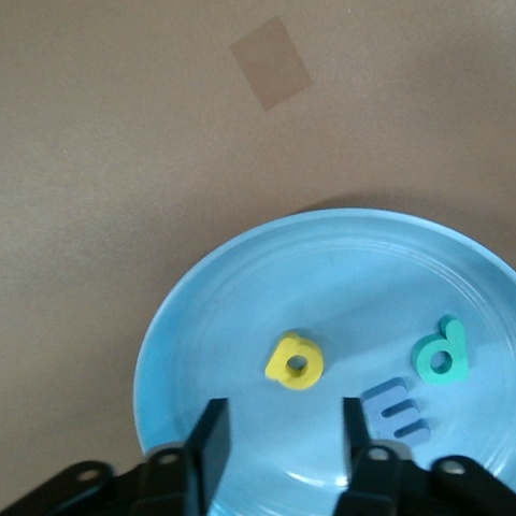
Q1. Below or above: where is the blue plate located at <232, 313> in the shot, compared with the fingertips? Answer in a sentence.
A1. The blue plate located at <232, 313> appears above the fingertips in the shot.

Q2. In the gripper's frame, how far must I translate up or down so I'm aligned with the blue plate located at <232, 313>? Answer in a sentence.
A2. Move the gripper 1.4 inches up.

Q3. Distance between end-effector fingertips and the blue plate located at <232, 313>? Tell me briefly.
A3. 2.2 inches, roughly.

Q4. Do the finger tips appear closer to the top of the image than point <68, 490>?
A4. Yes.

